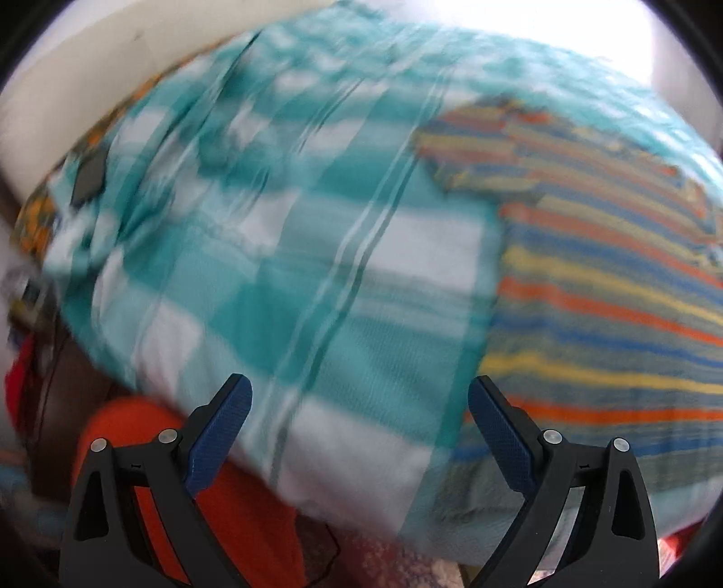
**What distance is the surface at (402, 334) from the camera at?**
16.6 cm

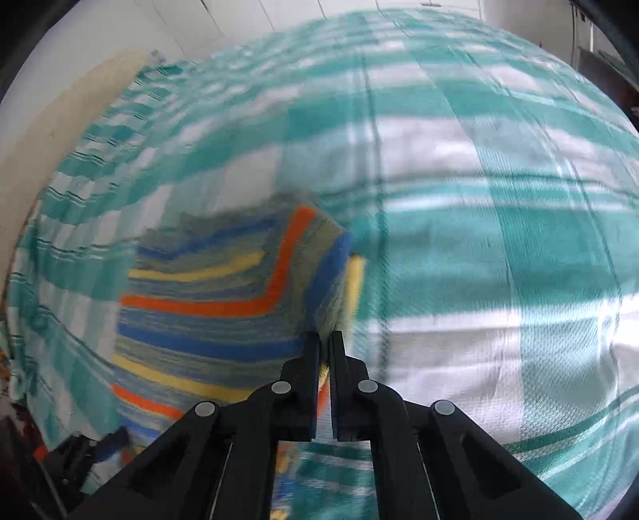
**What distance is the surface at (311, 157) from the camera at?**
20.1 cm

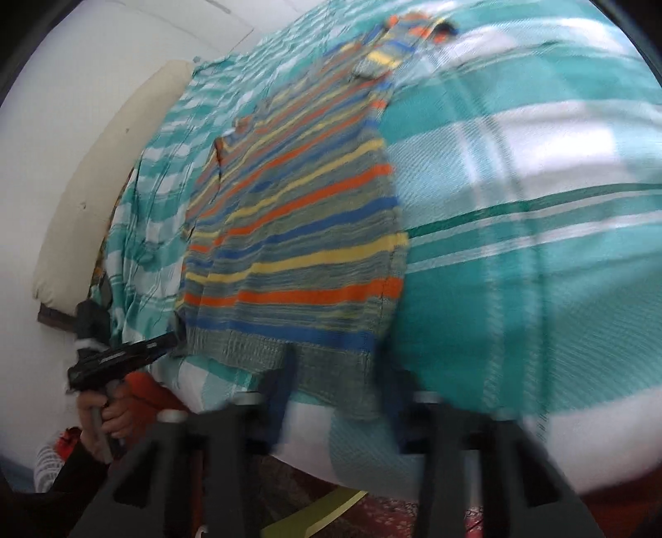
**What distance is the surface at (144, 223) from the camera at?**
61.9 cm

